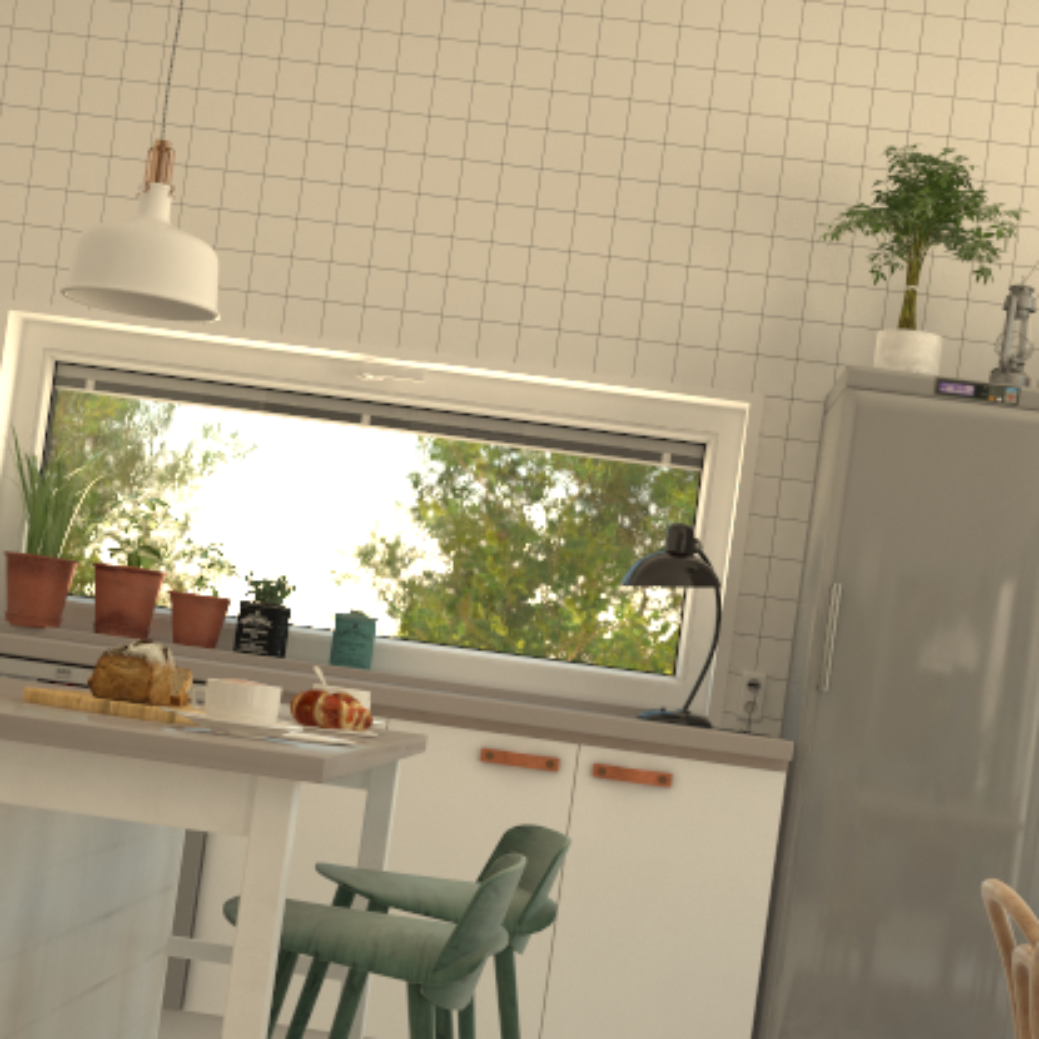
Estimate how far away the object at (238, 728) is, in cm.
278.4
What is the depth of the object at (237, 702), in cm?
278.3
